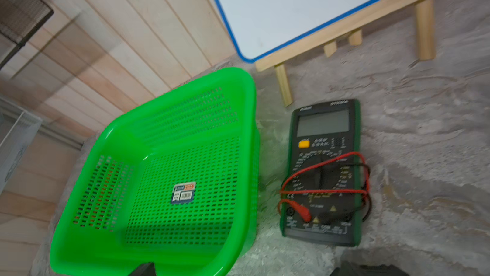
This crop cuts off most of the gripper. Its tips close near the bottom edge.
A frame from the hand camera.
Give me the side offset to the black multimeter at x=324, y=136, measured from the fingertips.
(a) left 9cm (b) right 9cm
b
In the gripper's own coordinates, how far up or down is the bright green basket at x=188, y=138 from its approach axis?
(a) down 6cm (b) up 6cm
a
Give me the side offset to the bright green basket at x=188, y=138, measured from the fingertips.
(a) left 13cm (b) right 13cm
a
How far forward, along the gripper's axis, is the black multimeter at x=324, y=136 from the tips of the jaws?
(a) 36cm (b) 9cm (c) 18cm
c
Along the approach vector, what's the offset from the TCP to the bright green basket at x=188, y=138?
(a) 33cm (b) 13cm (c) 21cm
a
